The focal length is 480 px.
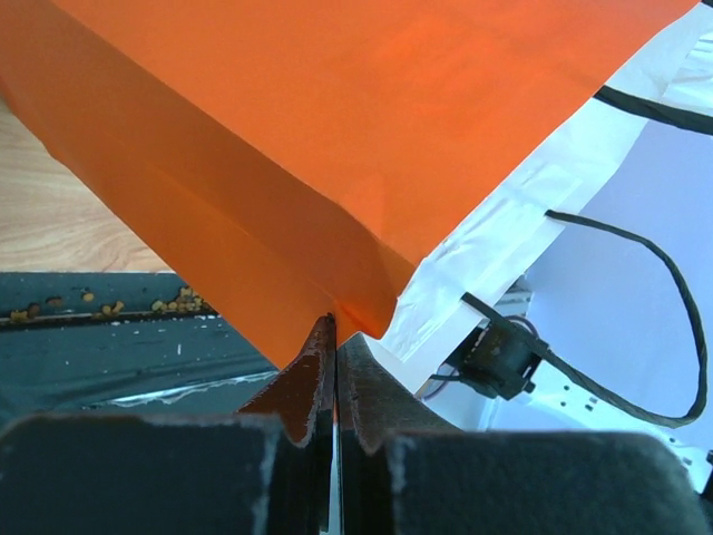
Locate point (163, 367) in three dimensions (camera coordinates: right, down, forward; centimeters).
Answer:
(-15.6, 8.0, 38.0)

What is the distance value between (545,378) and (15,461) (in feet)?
1.901

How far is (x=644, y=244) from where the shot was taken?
0.776m

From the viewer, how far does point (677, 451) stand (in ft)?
1.708

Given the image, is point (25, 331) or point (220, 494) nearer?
point (220, 494)

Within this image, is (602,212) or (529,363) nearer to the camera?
(529,363)

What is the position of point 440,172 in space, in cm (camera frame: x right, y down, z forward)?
(1.8, -2.0, 10.3)

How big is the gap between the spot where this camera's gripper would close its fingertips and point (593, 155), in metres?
0.180

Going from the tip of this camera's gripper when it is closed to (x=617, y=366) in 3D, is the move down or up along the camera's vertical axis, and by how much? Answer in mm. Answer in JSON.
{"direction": "down", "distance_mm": 144}

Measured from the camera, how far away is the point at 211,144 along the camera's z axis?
118 millimetres

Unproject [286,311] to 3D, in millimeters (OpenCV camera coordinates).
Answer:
(-21, 13, 144)

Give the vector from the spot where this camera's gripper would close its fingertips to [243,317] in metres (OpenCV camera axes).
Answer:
(-0.034, -0.001, 0.022)

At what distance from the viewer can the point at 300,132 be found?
0.108 metres

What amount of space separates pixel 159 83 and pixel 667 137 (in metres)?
0.838

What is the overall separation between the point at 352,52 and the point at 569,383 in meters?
0.524

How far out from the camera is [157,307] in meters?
0.375

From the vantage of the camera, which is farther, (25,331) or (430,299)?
(25,331)

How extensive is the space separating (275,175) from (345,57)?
0.035 metres

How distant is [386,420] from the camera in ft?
0.246

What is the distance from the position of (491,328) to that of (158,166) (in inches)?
19.46

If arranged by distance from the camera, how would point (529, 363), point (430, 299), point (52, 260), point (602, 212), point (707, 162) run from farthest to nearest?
point (602, 212), point (707, 162), point (529, 363), point (52, 260), point (430, 299)

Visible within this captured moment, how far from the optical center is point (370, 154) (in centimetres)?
10.4

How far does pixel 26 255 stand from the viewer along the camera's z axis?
28.8cm

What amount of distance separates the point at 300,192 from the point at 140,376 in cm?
32.2

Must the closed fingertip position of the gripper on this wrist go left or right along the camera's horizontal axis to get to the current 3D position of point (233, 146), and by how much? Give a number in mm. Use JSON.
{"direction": "left", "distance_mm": 22}

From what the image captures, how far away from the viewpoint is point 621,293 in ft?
2.621

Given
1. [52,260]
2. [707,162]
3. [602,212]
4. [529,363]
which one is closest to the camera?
[52,260]
